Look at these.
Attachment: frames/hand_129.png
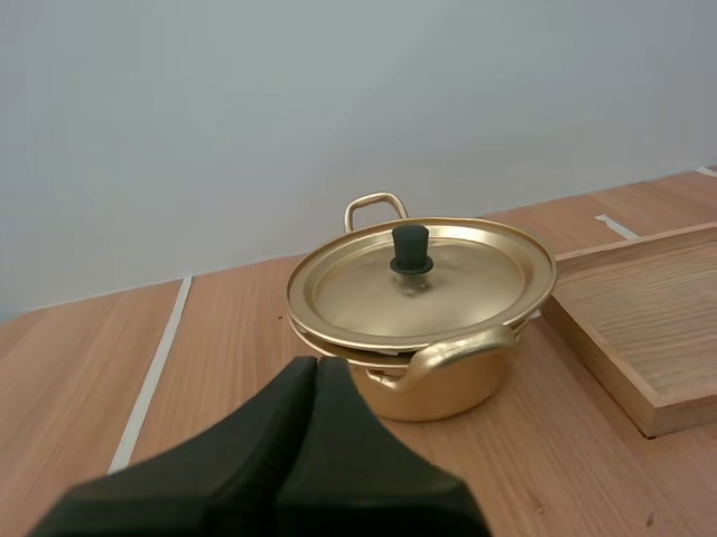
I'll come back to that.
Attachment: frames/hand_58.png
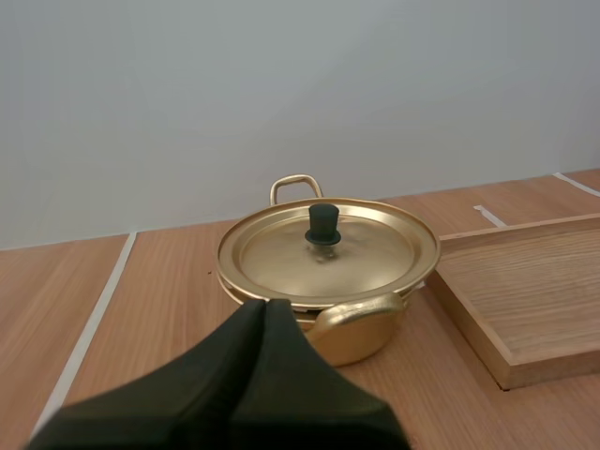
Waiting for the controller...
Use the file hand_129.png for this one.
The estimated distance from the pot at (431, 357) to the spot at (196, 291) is 33.4 cm.
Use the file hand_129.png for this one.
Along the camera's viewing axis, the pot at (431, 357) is 19.5 cm out.
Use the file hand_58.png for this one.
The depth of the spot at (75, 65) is 37.5 cm.
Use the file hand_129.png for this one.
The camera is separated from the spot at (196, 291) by 45.6 cm.
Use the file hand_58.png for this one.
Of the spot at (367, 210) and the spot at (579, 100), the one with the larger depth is the spot at (579, 100).
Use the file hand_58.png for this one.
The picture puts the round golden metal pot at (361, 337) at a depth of 24.5 cm.
